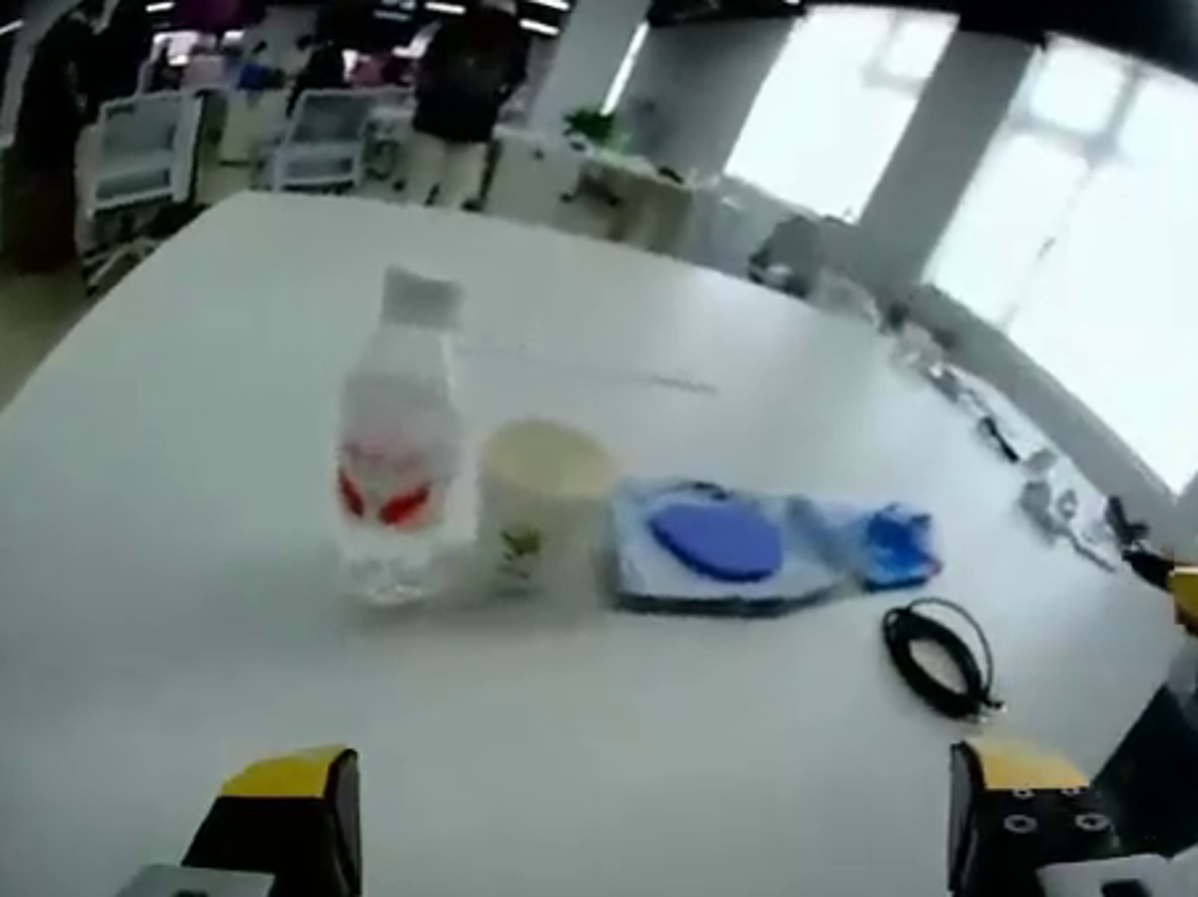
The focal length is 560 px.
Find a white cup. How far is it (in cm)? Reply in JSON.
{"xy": [548, 477], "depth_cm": 28.5}
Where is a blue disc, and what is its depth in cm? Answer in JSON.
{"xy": [720, 538], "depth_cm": 41.5}
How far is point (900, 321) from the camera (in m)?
2.326
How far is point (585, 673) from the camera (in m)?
0.298
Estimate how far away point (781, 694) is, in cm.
33.5
